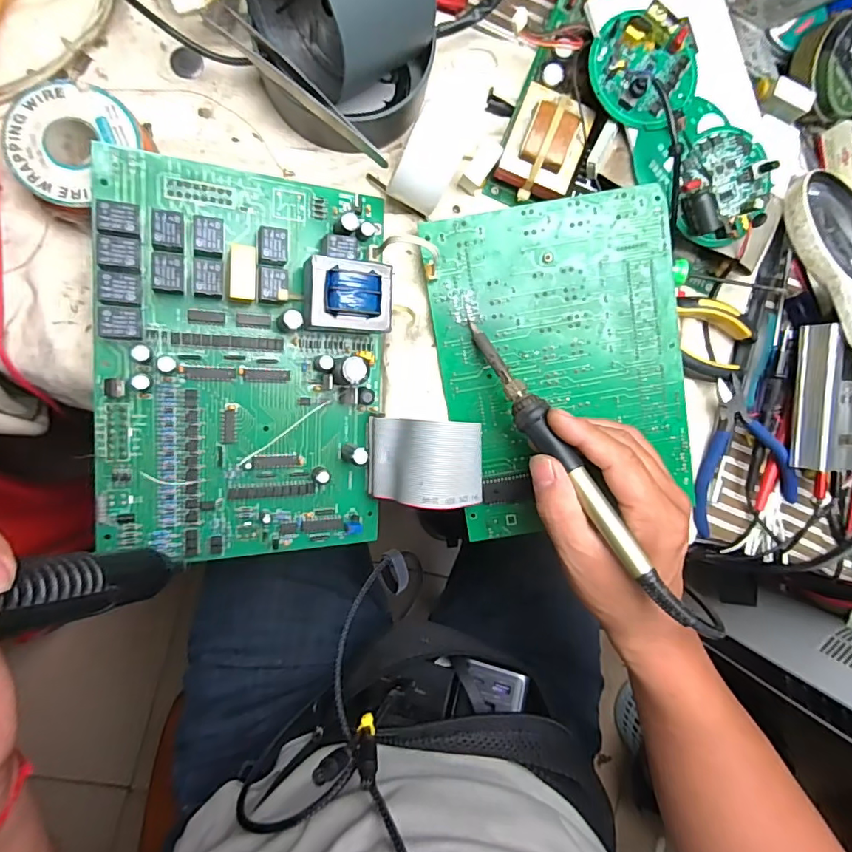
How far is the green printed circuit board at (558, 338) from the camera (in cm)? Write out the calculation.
Edge pixels: (484, 212), (536, 529)
Real size across the line of sight ≈ 21.5 cm
Size in the image = √((536 − 484)² + (529 − 212)²) = 321 px
Focal length ≈ 500 px
Distance = focal length × real size / size in the image = 500 × 21.5 / 321 = 33.5 cm
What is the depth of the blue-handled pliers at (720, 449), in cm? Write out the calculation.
Edge pixels: (738, 378), (703, 540)
Real size across the line of sight ≈ 12.3 cm
Size in the image = √((738 − 703)² + (540 − 378)²) = 166 px
Distance = focal length × real size / size in the image = 500 × 12.3 / 166 = 37.0 cm
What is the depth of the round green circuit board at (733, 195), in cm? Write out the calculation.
Edge pixels: (726, 126), (726, 245)
Real size across the line of sight ≈ 7.6 cm
Size in the image = 245 − 126 = 119 px
Distance = focal length × real size / size in the image = 500 × 7.6 / 119 = 31.9 cm
